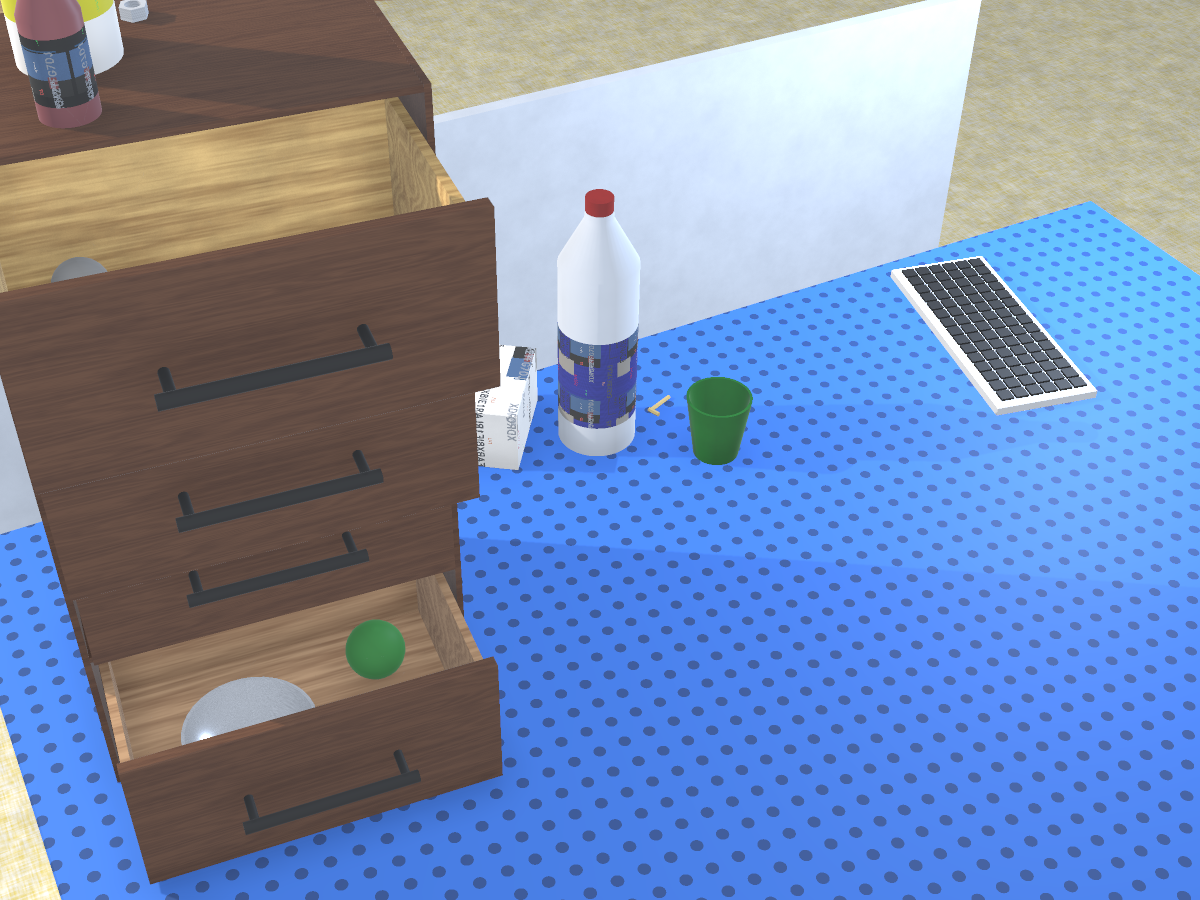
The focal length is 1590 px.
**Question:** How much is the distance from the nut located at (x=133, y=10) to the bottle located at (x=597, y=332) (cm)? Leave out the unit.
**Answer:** 64

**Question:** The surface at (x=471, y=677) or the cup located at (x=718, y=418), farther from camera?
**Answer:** cup located at (x=718, y=418)

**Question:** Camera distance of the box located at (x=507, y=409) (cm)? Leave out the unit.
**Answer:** 174

